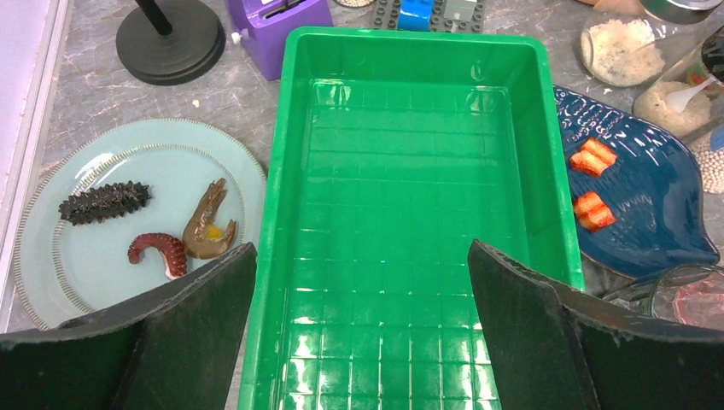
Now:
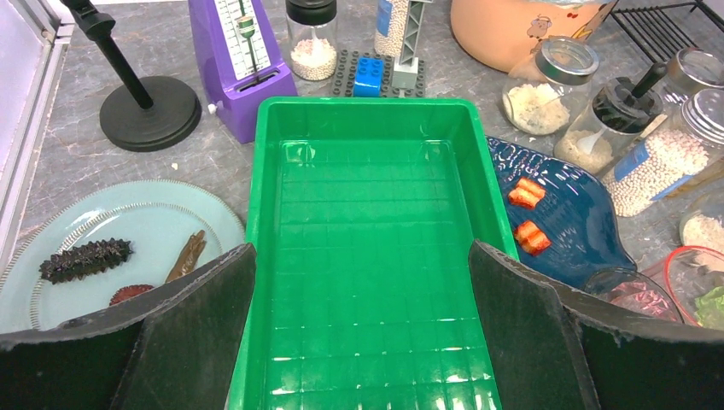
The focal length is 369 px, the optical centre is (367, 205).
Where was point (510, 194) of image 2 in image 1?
[573, 157]
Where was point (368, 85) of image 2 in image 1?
[416, 16]
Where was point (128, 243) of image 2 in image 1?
[146, 188]
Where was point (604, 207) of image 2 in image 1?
[689, 181]
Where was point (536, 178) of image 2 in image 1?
[608, 140]
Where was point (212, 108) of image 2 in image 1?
[236, 36]
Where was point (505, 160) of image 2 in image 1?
[572, 115]
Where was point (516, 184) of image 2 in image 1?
[581, 145]
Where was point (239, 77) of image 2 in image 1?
[265, 1]
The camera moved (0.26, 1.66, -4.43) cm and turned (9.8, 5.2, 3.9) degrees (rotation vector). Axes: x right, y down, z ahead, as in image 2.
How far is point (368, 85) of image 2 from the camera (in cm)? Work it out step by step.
Match in image 1: (416, 16)
Lens distortion: small
Corrected for the turn = (416, 16) rotated by (-9.8, -5.2, -3.9) degrees = (370, 89)
Shift in y = 89 - 85 = 4 px, too small to triangulate
Depth ≈ 45.2 cm
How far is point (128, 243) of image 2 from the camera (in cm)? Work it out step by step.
Match in image 1: (146, 188)
Lens distortion: small
Corrected for the turn = (146, 188) rotated by (-9.8, -5.2, -3.9) degrees = (97, 270)
Shift in x = 97 - 128 = -31 px
Pixels from centre = 97 - 367 = -270 px
Depth = (focal length * move right - pixels from centre * move ahead) / shift = (369 * 0.26 - (-270) * (-4.43)) / (-31) = (95.94 - 1196.1) / (-31) = -1100.16 / (-31) = 35.5 cm
